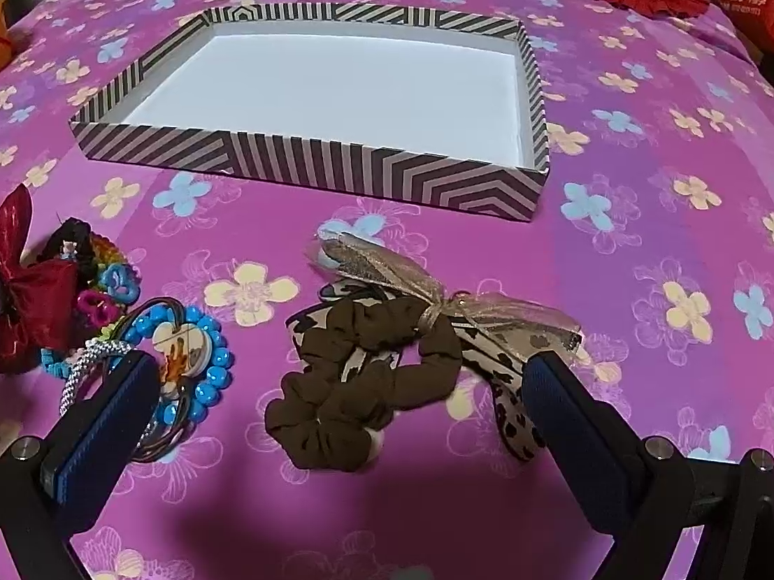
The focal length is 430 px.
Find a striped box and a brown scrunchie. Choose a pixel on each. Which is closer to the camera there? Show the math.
Striped box: pixel (429, 179), depth ≈ 22.3 cm
Brown scrunchie: pixel (321, 419), depth ≈ 15.0 cm
Compare the depths: 15.0 < 22.3
Closer: brown scrunchie
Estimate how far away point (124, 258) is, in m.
0.23
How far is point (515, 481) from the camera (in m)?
0.14
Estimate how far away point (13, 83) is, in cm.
47.2
